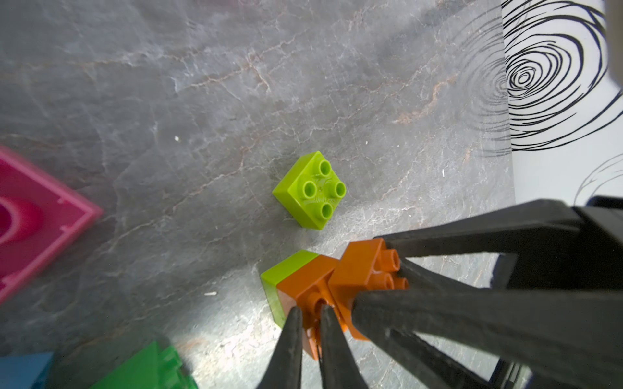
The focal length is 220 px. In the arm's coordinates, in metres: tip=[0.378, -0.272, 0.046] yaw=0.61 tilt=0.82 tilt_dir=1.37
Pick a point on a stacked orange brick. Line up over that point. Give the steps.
Stacked orange brick: pixel (304, 286)
Spot straight below the gripper: (281, 300)
Gap right in the image: about 0.000 m
Gap up in the image: about 0.012 m
Image right, in the arm's axes = (cos(yaw), sin(yaw)) = (cos(0.61), sin(0.61)) = (0.820, 0.573)
Image up, in the arm's axes = (-sin(yaw), cos(yaw)) = (-0.573, 0.820)
Move = gap right * image right + gap up * image up = 0.000 * (0.820, 0.573) + 0.012 * (-0.573, 0.820) = (-0.007, 0.010) m
Target = tip + move = (0.378, -0.272) + (-0.007, 0.010) = (0.371, -0.262) m
Length of the move = sqrt((-0.007)^2 + 0.010^2) = 0.012 m
Already lined up (within 0.02 m)? 0.012 < 0.02, so yes
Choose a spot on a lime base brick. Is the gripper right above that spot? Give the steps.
Lime base brick: pixel (286, 268)
Spot straight below the gripper: (281, 300)
Gap right in the image: about 0.006 m
Gap up in the image: about 0.014 m
Image right, in the arm's axes = (cos(yaw), sin(yaw)) = (cos(0.61), sin(0.61)) = (0.820, 0.573)
Image up, in the arm's axes = (-sin(yaw), cos(yaw)) = (-0.573, 0.820)
Move = gap right * image right + gap up * image up = 0.006 * (0.820, 0.573) + 0.014 * (-0.573, 0.820) = (-0.003, 0.015) m
Target = tip + move = (0.378, -0.272) + (-0.003, 0.015) = (0.375, -0.257) m
Length of the move = sqrt((-0.003)^2 + 0.015^2) = 0.015 m
Lined up (within 0.02 m)? 0.015 < 0.02, so yes
